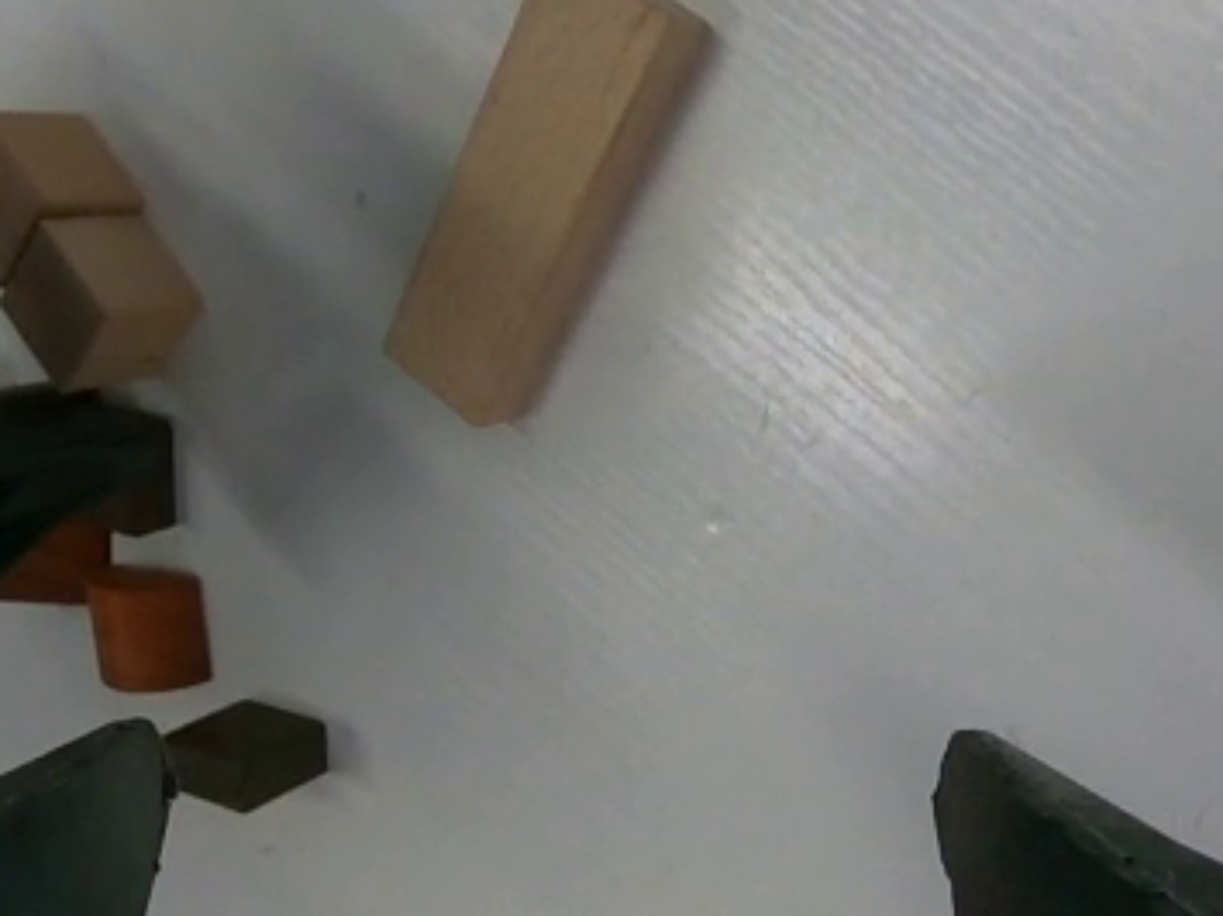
(1) Scanning upward from the bottom edge of the image, which of the small dark brown block seen at (235, 762) or the tan block seen at (98, 297) do you hit first?
Solution: The small dark brown block.
(2) Counting pixel rows from the top of the image, which of the small dark brown block seen at (235, 762) or the tan block seen at (98, 297) has the lower row index?
Solution: The tan block.
